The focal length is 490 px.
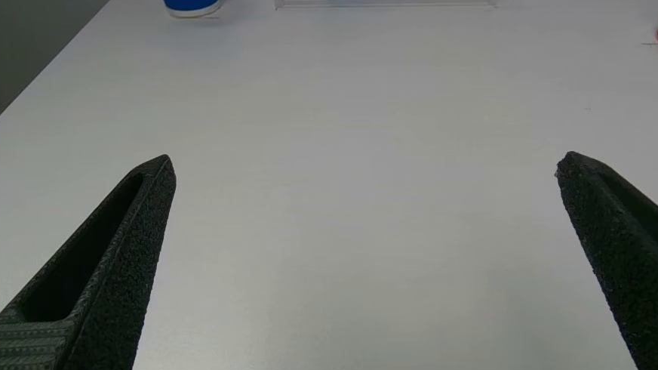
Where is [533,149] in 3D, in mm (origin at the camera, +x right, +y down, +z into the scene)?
(138, -24, 326)

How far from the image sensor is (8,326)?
2.88 inches

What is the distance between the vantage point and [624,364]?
0.21 meters

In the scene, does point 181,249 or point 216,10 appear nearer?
point 181,249

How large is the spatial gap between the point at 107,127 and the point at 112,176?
6.1 cm

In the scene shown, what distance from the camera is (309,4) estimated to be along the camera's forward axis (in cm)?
51.9

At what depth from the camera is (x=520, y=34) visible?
45.4cm

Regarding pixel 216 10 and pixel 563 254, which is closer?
pixel 563 254

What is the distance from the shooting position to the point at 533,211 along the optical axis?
0.927ft

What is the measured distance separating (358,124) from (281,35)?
0.17m

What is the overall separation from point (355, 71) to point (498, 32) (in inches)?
6.02

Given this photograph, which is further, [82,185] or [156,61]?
[156,61]

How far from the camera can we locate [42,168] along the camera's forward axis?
1.086 feet

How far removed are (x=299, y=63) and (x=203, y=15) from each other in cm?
15.9

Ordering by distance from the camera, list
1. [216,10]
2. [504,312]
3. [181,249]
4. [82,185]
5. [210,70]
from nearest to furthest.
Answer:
[504,312] < [181,249] < [82,185] < [210,70] < [216,10]

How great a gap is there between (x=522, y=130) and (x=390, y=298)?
0.573 feet

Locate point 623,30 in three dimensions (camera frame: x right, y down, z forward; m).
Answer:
(0.279, -0.146, 0.454)

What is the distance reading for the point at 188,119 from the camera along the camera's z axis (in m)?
0.37

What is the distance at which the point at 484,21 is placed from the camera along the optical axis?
0.48 metres

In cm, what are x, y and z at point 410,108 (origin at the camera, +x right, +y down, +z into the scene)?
(6.2, -5.8, 36.9)

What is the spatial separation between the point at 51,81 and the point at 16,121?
0.199ft

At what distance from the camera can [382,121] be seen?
356 mm

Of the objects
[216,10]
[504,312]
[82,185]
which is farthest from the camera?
[216,10]
